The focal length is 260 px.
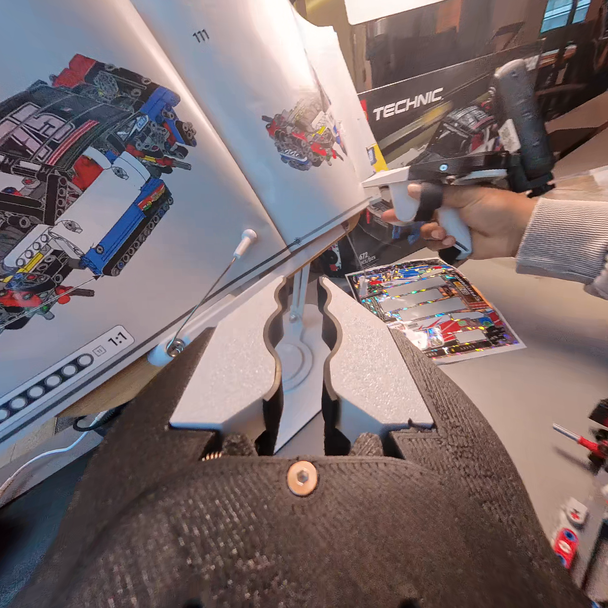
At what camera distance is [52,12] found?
0.422 ft

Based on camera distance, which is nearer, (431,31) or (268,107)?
(268,107)

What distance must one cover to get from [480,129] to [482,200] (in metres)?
0.244

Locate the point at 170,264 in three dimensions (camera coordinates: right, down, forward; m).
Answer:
(-0.085, -0.025, 0.163)

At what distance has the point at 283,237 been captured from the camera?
204mm

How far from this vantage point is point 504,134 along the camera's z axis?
0.902 ft

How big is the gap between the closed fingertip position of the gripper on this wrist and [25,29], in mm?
184

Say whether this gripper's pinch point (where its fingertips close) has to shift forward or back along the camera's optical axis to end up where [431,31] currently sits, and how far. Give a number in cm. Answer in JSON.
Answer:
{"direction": "forward", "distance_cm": 19.4}

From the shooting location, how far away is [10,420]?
0.131 m

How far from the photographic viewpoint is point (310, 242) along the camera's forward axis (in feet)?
0.735

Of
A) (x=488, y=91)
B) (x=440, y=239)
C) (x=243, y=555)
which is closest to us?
(x=243, y=555)

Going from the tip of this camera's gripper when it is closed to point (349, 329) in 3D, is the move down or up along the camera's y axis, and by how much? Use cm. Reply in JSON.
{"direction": "down", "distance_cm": 2.4}

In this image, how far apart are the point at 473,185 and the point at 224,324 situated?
31.1 centimetres

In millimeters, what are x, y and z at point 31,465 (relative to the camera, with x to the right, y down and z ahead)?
(-327, 194, 307)

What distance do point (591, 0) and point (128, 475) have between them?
19.690ft

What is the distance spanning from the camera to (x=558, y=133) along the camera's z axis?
76.1 centimetres

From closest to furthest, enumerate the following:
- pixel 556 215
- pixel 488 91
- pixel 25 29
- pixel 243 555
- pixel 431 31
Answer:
pixel 243 555, pixel 25 29, pixel 556 215, pixel 431 31, pixel 488 91

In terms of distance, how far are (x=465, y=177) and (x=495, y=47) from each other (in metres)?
0.292

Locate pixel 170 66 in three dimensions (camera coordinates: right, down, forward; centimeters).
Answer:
(-8.4, -15.0, 16.1)

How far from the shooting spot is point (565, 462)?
0.203 metres

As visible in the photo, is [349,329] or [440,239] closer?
[349,329]

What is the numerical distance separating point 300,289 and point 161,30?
251mm

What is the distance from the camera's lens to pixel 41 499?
272mm

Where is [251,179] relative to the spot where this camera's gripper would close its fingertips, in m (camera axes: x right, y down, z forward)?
(-0.039, -0.079, 0.037)

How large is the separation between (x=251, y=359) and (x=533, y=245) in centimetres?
30.8

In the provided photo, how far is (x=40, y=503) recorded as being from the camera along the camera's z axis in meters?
0.269

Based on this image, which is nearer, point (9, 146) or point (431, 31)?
point (9, 146)
